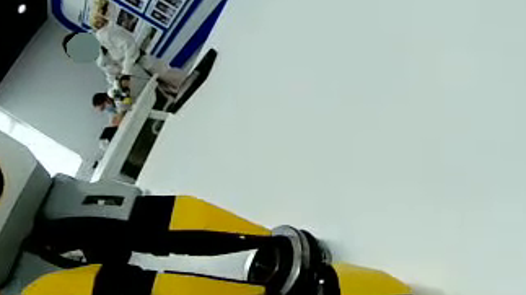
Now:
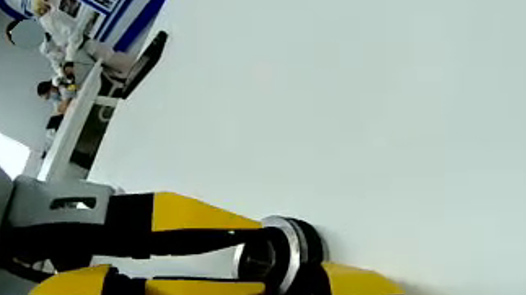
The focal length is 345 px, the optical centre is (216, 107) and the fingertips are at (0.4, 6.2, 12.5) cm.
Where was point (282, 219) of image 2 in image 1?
[291, 229]
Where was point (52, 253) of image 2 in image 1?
[81, 244]
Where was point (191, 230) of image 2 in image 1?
[205, 232]
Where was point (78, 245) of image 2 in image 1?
[104, 238]
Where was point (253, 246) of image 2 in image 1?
[263, 252]
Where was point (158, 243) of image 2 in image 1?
[175, 242]
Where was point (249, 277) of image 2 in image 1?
[255, 280]
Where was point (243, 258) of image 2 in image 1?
[253, 262]
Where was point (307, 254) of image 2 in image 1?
[309, 261]
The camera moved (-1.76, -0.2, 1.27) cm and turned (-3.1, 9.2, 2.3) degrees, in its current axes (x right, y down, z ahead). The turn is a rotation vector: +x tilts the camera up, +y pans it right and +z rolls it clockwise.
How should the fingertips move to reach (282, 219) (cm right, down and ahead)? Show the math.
Match in image 1: (291, 229)
Lens distortion: small
Corrected for the turn = (291, 229) rotated by (3.1, -9.2, -2.3) degrees = (238, 204)
Shift in x = 238 - 282 = -44 px
Pixels from centre = 238 - 216 = 22 px
Depth = (focal length * move right - pixels from centre * move ahead) / shift = (345 * (-1.76) - 22 * 1.27) / (-44) = (-607.2 - 27.94) / (-44) = -635.14 / (-44) = 14.4 cm
Right of the camera: about 2.9 cm
Down from the camera: about 4.9 cm
From the fingertips = (right, down, depth) - fingertips = (2.9, 4.9, 14.4) - (0.4, 6.2, 12.5) = (2.5, -1.3, 1.9) cm
Between the fingers? no
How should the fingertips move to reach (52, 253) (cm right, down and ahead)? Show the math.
Match in image 1: (81, 244)
Lens distortion: too large to triangulate
Depth: about 14.8 cm
Right of the camera: about -8.2 cm
Down from the camera: about 7.3 cm
From the fingertips = (right, down, depth) - fingertips = (-8.2, 7.3, 14.8) - (0.4, 6.2, 12.5) = (-8.6, 1.1, 2.3) cm
Between the fingers? no
